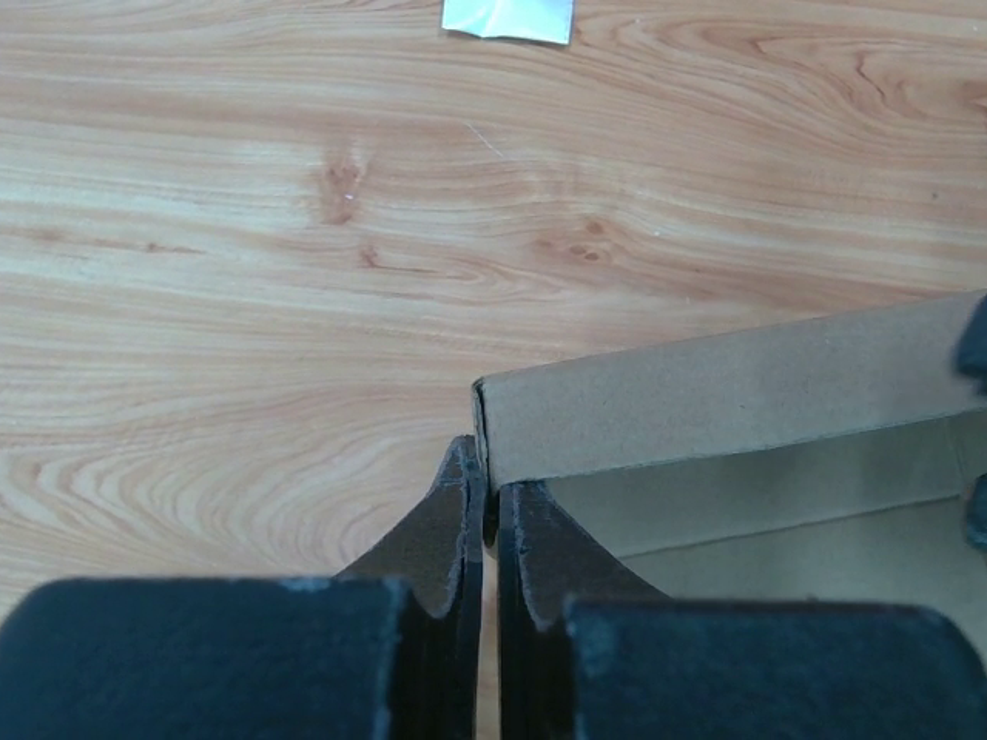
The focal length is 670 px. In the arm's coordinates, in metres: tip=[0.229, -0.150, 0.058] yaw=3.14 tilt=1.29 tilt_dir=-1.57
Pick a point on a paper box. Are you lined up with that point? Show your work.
Paper box: at (751, 504)
Spot straight below the gripper: (491, 454)
Offset right in the image ≈ 0.077 m
Offset up in the image ≈ 0.000 m
Image right, in the arm's axes = (cos(yaw), sin(yaw)) = (cos(3.14), sin(3.14)) = (-1.000, 0.002)
Image up, in the arm's axes = (-sin(yaw), cos(yaw)) = (-0.002, -1.000)
Move = offset right × image right + offset up × image up = 0.077 × (-1.000, 0.002) + 0.000 × (-0.002, -1.000) = (-0.077, 0.000) m
Target = tip + move = (0.229, -0.150) + (-0.077, 0.000) = (0.152, -0.150) m
Length of the move = √((-0.077)² + 0.000²) = 0.077 m
Lined up (within 0.02 m)? 0.077 ≥ 0.02, so no
